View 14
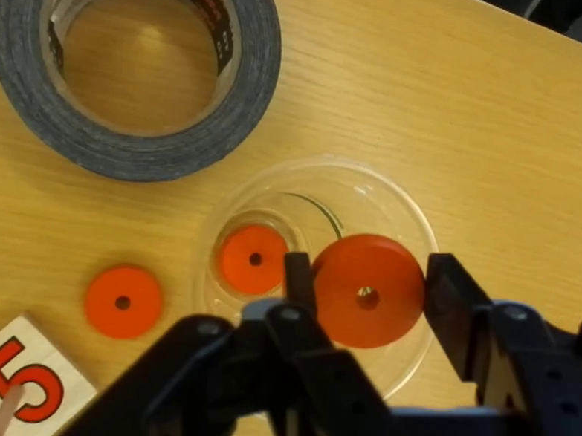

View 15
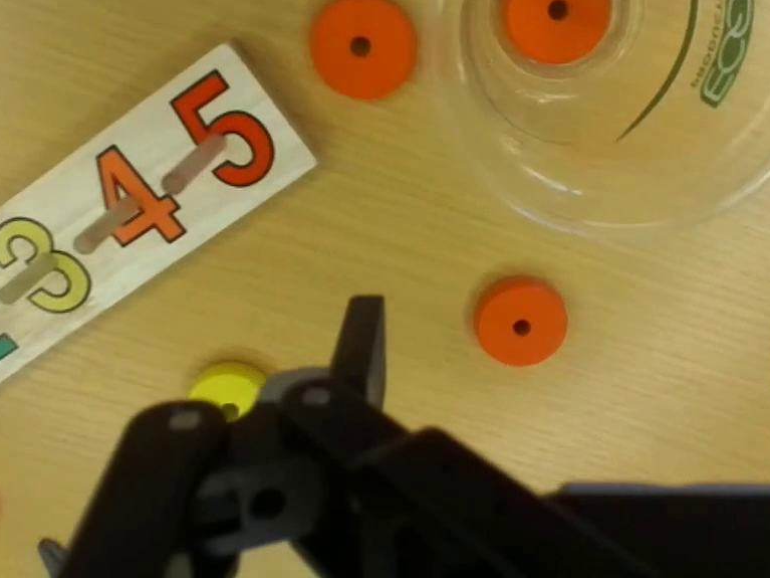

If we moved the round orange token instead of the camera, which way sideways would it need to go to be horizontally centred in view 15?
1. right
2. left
2. left
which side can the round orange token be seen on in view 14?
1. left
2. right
1. left
